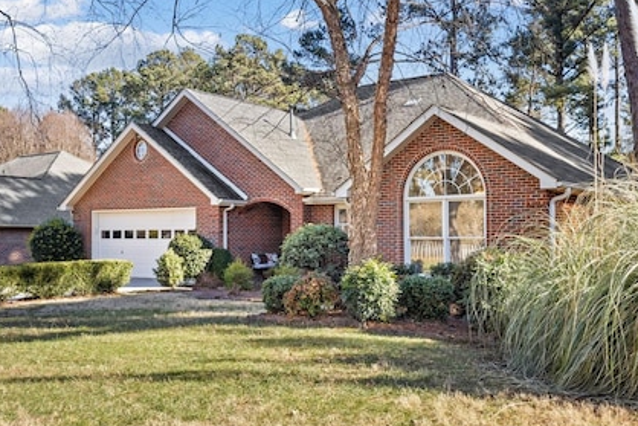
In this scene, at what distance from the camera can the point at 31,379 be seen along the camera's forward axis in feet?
19.6

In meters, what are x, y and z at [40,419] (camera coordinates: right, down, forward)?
(-1.97, 1.46, 4.64)

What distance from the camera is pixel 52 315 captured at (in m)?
11.4

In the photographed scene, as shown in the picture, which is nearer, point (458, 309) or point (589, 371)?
point (589, 371)

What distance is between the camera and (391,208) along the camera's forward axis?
15241 millimetres

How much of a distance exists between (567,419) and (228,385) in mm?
2691

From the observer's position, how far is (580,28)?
984 inches

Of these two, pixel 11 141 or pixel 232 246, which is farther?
pixel 11 141

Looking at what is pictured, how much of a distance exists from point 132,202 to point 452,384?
647 inches

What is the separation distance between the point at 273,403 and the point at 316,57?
17.5 meters

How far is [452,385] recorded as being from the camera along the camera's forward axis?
527cm

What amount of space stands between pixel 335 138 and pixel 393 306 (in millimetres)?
9662

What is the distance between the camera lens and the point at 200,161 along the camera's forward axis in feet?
64.9

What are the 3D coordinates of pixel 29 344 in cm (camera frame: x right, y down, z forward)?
(-353, 161, 805)

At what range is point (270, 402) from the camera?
16.0ft

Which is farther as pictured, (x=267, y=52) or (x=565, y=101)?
(x=267, y=52)

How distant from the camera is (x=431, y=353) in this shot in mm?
6796

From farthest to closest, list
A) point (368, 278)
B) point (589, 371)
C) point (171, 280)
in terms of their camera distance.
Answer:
point (171, 280) > point (368, 278) > point (589, 371)

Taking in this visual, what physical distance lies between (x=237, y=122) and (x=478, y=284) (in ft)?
41.4

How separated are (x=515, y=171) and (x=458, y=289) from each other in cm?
486

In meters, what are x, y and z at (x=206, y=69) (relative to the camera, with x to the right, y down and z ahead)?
(-6.41, -8.21, 37.99)

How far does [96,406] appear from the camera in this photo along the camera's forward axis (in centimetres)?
493

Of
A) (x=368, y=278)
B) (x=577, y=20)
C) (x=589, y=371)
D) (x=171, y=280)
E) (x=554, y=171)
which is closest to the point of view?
(x=589, y=371)
